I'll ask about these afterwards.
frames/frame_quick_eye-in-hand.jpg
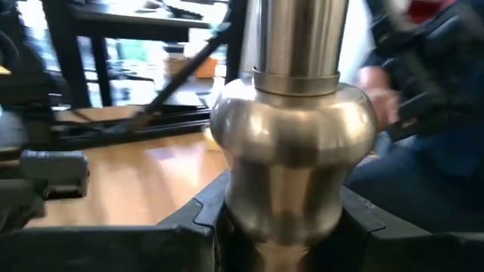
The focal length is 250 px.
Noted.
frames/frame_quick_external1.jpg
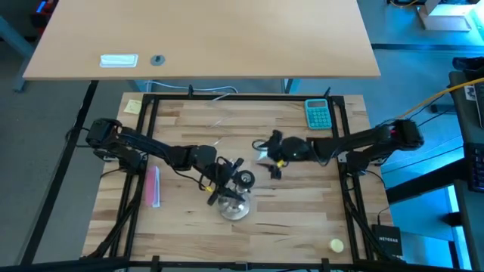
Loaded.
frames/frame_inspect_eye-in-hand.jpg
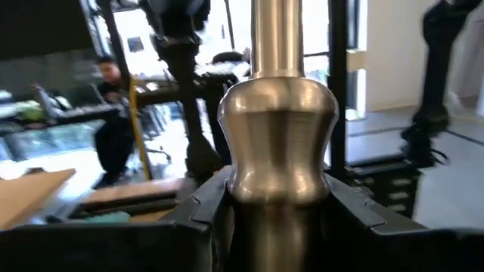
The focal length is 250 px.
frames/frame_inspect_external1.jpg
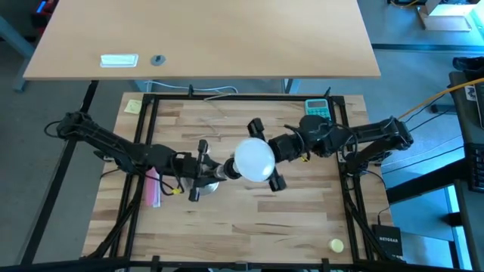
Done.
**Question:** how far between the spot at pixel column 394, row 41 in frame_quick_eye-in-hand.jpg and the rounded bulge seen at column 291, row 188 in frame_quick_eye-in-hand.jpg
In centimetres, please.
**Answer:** 26.1

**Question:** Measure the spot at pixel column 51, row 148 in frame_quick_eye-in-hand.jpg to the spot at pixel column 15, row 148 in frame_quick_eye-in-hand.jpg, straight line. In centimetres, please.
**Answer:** 5.2

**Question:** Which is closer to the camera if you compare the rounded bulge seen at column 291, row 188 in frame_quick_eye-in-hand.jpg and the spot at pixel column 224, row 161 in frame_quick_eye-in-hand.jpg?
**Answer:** rounded bulge seen at column 291, row 188 in frame_quick_eye-in-hand.jpg

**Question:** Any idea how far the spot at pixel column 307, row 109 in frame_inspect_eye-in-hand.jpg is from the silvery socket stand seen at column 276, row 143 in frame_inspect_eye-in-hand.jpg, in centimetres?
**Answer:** 1.4

